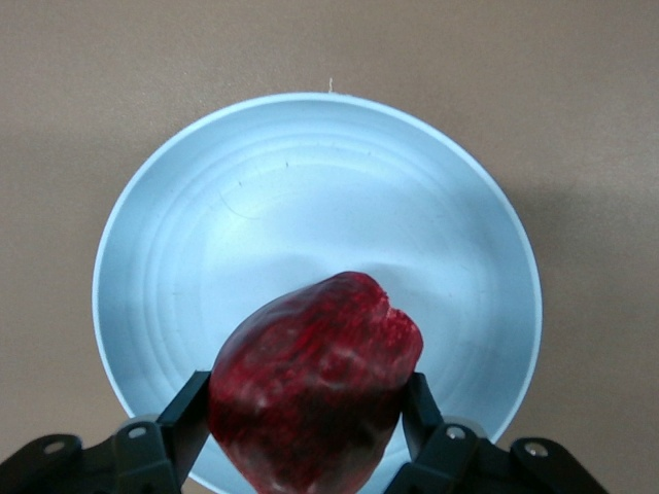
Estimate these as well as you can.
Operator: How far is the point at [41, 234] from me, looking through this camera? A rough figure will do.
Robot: 20 centimeters.
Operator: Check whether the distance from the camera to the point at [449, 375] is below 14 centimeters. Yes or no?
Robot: No.
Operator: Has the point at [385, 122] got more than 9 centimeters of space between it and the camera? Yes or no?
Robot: Yes.
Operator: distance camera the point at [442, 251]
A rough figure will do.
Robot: 18 centimeters.
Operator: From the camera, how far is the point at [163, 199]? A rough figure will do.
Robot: 17 centimeters.
